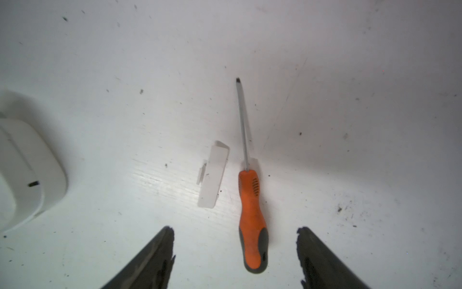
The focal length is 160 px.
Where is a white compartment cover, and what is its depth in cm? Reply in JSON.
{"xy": [214, 175], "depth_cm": 15.4}
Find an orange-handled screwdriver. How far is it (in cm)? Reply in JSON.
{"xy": [252, 218], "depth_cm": 13.6}
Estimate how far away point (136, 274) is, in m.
0.064
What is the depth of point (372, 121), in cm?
13.8
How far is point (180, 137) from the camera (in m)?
0.152
